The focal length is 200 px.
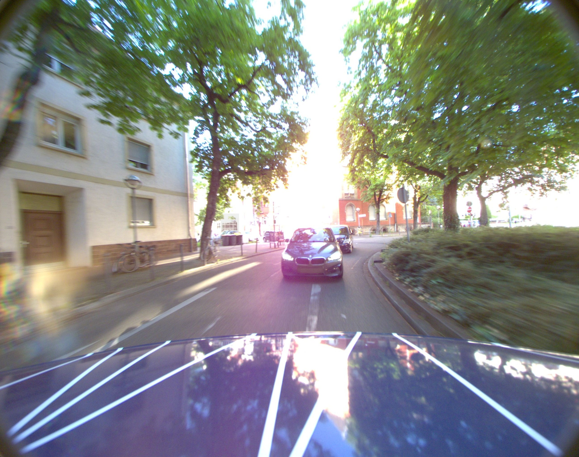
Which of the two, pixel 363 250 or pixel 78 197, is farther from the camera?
pixel 363 250

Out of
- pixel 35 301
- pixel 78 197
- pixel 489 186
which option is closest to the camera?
pixel 35 301

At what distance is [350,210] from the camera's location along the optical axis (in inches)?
1168

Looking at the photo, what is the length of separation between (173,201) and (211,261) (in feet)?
17.4

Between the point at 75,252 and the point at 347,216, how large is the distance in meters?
27.3

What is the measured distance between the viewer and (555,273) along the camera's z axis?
3.66m

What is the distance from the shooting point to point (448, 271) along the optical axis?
3522 millimetres

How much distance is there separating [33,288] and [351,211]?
96.0 feet

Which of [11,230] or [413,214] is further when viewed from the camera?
[413,214]

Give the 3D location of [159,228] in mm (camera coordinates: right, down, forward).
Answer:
(-7634, -112, 11819)

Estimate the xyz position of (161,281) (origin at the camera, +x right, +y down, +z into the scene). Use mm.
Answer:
(-4295, 1699, 6768)

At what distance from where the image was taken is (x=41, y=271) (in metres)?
7.87

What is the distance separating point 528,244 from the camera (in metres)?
4.70

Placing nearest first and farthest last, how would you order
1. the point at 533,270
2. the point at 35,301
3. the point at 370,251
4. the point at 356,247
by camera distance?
1. the point at 533,270
2. the point at 35,301
3. the point at 370,251
4. the point at 356,247

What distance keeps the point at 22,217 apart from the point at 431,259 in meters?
13.4

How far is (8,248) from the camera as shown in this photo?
6.67 meters

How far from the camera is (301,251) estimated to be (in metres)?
6.00

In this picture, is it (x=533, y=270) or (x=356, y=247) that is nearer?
(x=533, y=270)

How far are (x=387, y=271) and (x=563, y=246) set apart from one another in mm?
3294

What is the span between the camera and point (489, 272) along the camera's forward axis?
4.17 m

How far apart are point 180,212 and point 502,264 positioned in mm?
14735

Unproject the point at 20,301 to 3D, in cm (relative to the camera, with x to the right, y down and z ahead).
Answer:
(-679, 178, 511)

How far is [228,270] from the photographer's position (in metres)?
8.46
